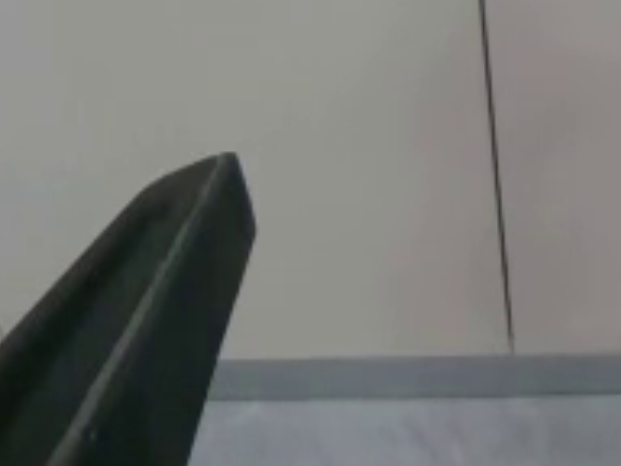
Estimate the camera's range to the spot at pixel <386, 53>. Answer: 67.7 cm
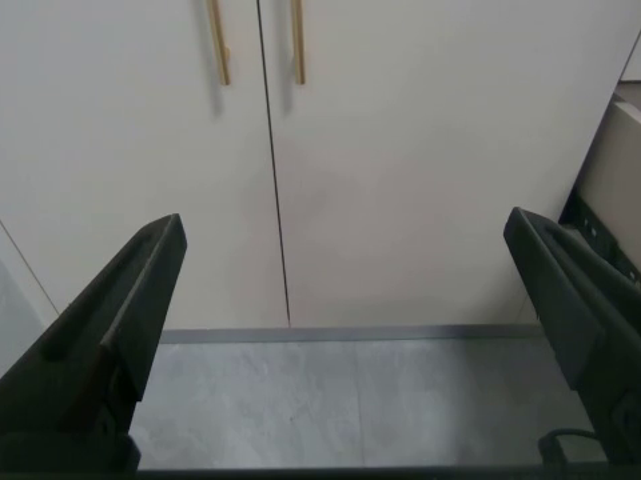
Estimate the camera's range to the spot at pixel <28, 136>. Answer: 51.9 cm
